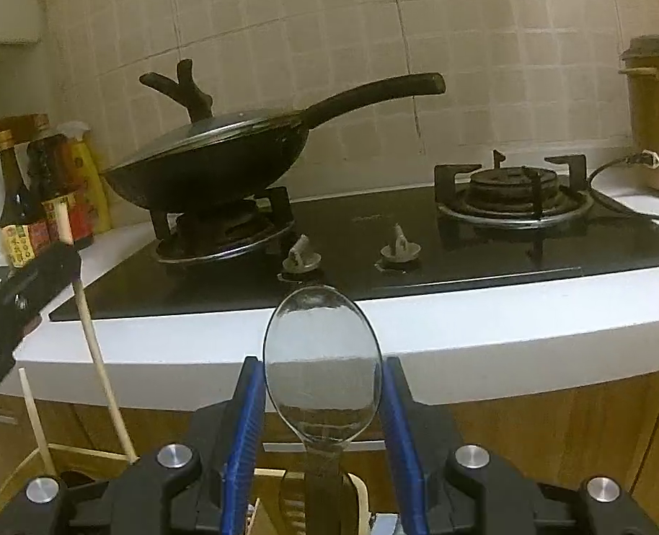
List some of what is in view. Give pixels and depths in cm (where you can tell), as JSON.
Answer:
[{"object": "white counter", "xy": [579, 317], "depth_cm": 29.3}, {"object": "chopstick", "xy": [100, 368]}, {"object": "black gas hob", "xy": [399, 245], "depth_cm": 41.8}, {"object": "metal spoon", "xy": [323, 368]}, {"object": "lidded wok", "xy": [218, 151], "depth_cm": 47.5}]

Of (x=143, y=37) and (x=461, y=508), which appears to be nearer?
(x=461, y=508)

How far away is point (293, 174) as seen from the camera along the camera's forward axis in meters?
0.86

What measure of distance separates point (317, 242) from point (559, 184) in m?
0.35

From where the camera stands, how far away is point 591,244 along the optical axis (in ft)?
1.30

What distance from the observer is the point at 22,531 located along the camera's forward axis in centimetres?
5.0

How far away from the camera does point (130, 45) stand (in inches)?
31.51

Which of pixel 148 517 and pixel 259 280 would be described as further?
pixel 259 280

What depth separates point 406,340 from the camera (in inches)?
12.26

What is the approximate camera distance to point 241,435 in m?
0.09

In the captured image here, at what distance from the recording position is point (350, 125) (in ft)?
2.68

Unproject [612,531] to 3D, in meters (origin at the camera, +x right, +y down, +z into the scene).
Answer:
(0.049, 0.045, 0.054)

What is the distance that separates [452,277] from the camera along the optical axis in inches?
15.08

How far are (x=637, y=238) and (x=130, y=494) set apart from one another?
1.613 feet

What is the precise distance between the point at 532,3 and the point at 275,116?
58.2 centimetres

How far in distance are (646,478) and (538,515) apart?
0.45 metres

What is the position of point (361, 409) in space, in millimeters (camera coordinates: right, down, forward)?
(9, 40, 120)

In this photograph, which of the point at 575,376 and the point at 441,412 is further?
the point at 575,376
